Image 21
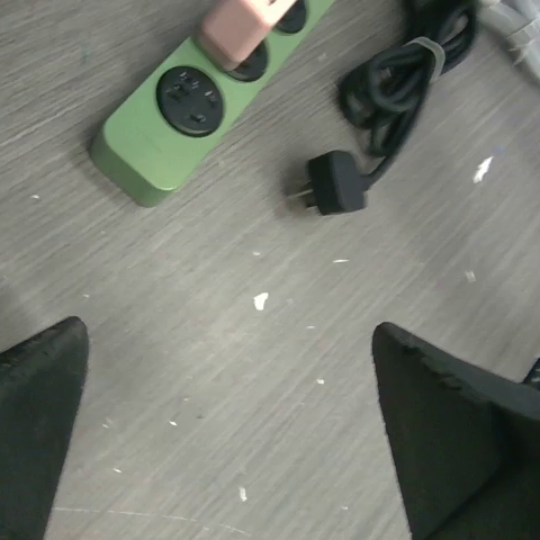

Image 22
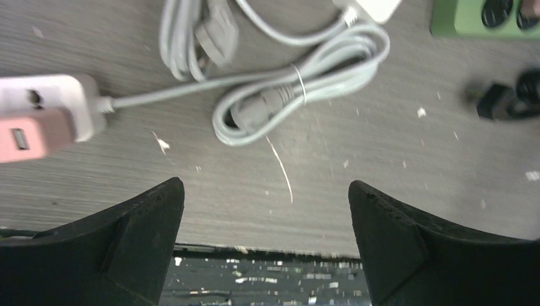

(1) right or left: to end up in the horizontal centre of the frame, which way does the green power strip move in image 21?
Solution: Right.
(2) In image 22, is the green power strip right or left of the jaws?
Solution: Right.
